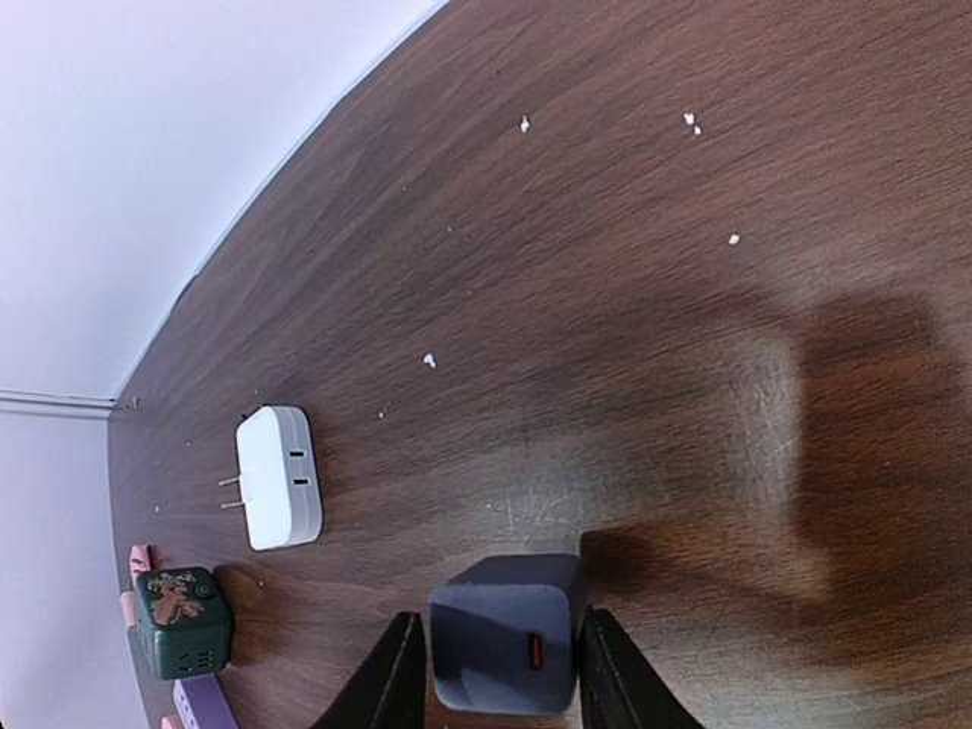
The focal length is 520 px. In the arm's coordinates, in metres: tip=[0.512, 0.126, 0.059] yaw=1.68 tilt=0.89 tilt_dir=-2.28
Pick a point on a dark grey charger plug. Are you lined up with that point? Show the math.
Dark grey charger plug: at (506, 631)
Spot straight below the gripper: (501, 637)
Gap right in the image ≈ 0.011 m
Gap up in the image ≈ 0.006 m
Image right, in the arm's axes = (cos(yaw), sin(yaw)) = (cos(1.68), sin(1.68)) = (-0.109, 0.994)
Image up, in the arm's axes = (-sin(yaw), cos(yaw)) = (-0.994, -0.109)
Move = gap right * image right + gap up * image up = 0.011 * (-0.109, 0.994) + 0.006 * (-0.994, -0.109) = (-0.007, 0.010) m
New position = tip + move = (0.512, 0.126) + (-0.007, 0.010) = (0.505, 0.136) m
Length of the move = sqrt((-0.007)^2 + 0.010^2) = 0.012 m
Lined up (within 0.02 m)? 0.012 < 0.02, so yes
